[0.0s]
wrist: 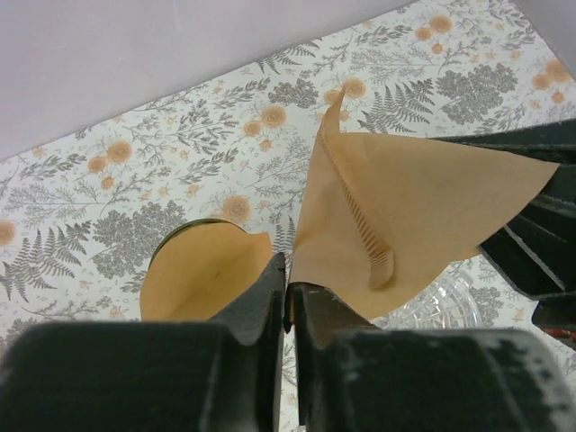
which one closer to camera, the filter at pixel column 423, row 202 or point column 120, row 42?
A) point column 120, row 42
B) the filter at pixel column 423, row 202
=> B) the filter at pixel column 423, row 202
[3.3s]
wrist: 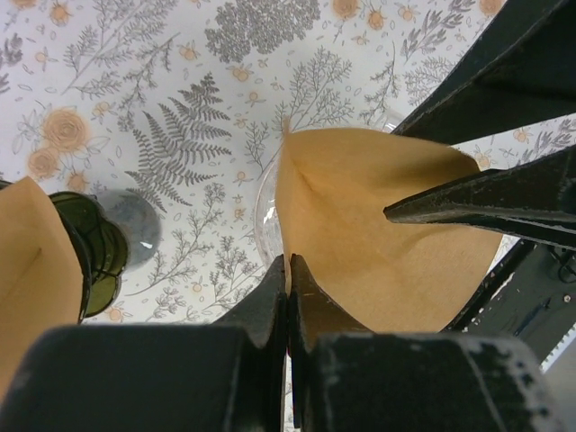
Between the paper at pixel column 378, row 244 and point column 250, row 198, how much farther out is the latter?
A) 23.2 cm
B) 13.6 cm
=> A) 23.2 cm
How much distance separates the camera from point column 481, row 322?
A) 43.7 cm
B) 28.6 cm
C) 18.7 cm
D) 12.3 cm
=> A) 43.7 cm
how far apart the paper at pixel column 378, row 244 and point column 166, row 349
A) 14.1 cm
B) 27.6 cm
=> A) 14.1 cm
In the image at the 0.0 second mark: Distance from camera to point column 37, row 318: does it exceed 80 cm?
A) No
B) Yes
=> A) No
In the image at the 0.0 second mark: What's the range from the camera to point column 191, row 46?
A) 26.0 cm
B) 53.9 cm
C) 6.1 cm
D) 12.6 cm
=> B) 53.9 cm
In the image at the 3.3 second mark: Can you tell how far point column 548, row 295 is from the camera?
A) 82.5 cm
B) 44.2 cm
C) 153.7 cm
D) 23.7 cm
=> B) 44.2 cm
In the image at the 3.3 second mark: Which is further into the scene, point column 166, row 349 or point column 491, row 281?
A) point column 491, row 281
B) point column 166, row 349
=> A) point column 491, row 281
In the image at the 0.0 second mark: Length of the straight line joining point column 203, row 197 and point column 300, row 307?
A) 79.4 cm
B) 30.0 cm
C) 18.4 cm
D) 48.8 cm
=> D) 48.8 cm
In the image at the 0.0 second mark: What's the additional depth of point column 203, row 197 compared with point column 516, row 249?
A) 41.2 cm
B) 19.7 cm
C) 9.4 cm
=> A) 41.2 cm
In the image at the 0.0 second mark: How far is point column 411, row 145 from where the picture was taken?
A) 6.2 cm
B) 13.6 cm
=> B) 13.6 cm
